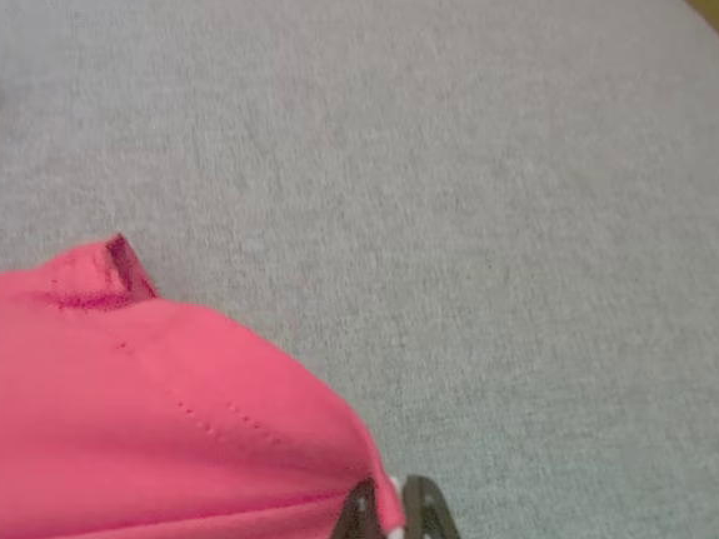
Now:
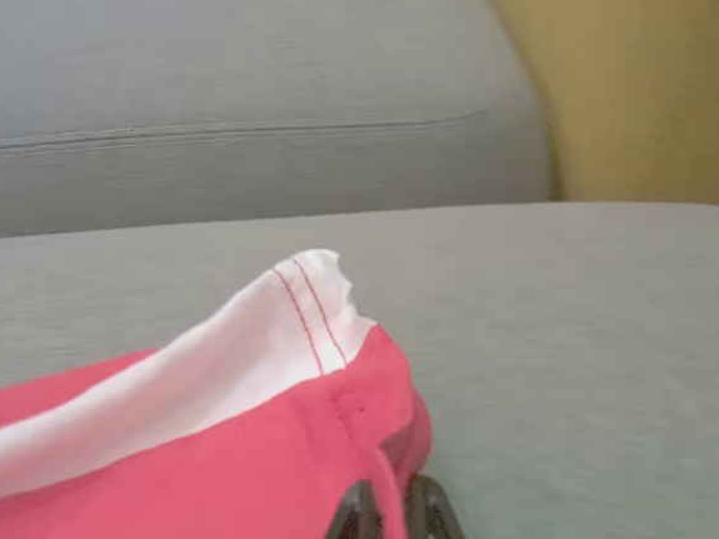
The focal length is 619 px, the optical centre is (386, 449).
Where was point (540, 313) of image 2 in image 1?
[329, 36]
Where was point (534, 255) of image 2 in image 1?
[337, 0]
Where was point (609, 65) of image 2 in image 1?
out of view
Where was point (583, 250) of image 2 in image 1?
out of view
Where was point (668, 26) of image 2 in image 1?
out of view
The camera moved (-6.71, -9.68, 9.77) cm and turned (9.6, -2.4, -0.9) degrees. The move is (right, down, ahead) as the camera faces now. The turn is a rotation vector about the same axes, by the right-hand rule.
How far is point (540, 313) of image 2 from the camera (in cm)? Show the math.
Match in image 1: (329, 36)
Lens distortion: small
With the camera's turn undone = (329, 36) rotated by (-9.6, 2.4, 0.9) degrees = (364, 172)
Shift in x = 364 - 540 = -176 px
Pixels from centre = 364 - 386 = -22 px
Depth = (focal length * move right - pixels from centre * move ahead) / shift = (619 * (-6.71) - (-22) * 9.77) / (-176) = (-4153.49 - (-214.94)) / (-176) = -3938.55 / (-176) = 22.4 cm
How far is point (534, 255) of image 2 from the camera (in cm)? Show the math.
Match in image 1: (337, 0)
Lens distortion: too large to triangulate
Depth: about 24.6 cm
